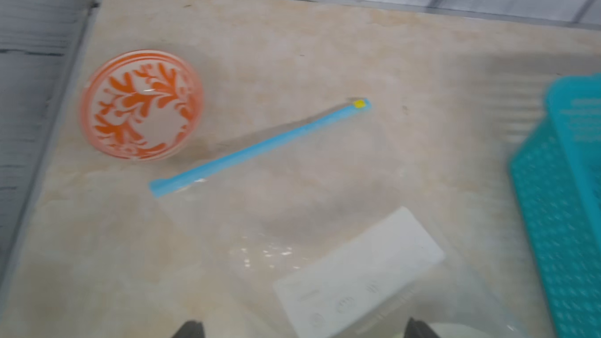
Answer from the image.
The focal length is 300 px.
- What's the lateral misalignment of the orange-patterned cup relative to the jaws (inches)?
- Left: 6.8 inches.
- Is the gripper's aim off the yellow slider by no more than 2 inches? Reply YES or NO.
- NO.
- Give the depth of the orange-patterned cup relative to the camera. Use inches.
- About 12.9 inches.
